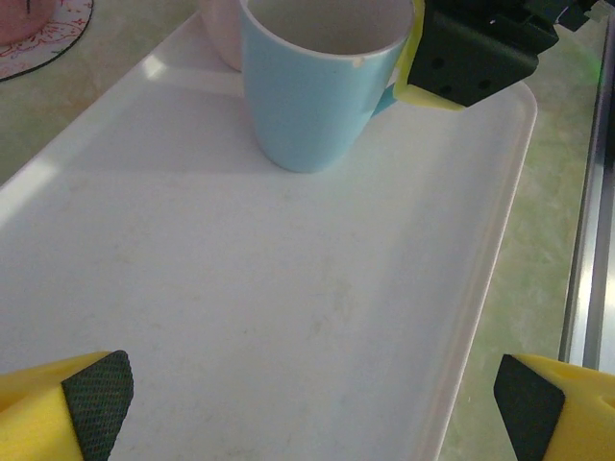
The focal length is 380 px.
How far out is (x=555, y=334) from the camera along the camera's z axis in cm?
23.0

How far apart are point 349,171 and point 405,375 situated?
0.133 meters

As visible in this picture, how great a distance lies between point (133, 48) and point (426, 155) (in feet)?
0.768

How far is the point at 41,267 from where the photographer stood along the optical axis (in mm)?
203

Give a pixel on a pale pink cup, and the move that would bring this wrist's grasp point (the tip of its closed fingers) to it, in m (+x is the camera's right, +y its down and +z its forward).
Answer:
(219, 34), offset (-0.061, -0.163, 0.160)

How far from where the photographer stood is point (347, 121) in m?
0.204

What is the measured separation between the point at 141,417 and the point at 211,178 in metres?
0.139

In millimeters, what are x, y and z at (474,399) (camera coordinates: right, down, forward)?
(92, 93, 207)

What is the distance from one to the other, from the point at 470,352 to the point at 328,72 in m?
0.173

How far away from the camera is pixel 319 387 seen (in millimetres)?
197

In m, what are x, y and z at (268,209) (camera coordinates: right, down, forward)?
(-0.025, -0.013, 0.238)

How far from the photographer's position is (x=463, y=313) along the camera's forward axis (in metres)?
0.224

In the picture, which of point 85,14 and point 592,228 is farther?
point 85,14

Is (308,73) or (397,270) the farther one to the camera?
(397,270)

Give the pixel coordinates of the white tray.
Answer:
(288,288)

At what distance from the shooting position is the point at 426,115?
11.49 inches

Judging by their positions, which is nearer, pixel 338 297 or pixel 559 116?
pixel 338 297

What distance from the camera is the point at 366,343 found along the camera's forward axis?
8.29 inches

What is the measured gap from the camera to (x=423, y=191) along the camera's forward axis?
261 mm

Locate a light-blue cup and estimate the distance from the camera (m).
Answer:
[312,82], 0.170 m
